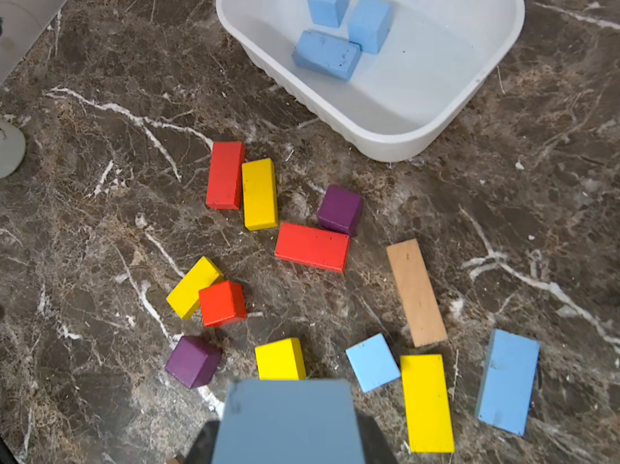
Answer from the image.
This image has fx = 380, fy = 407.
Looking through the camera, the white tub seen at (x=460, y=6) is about 331 millimetres away.
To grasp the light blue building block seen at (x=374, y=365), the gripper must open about 29 millimetres.
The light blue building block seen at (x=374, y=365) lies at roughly 272 millimetres from the camera.
